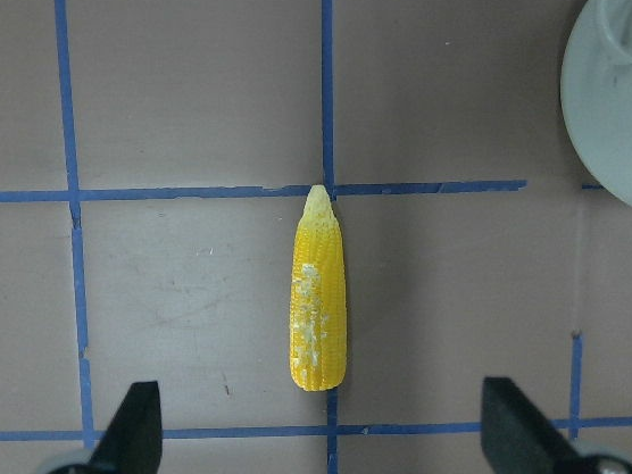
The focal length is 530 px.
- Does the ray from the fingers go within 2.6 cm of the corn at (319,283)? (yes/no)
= No
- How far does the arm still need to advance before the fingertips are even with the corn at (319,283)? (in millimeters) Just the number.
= 312
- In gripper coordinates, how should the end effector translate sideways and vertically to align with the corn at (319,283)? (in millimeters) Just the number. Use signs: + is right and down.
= [27, 49]
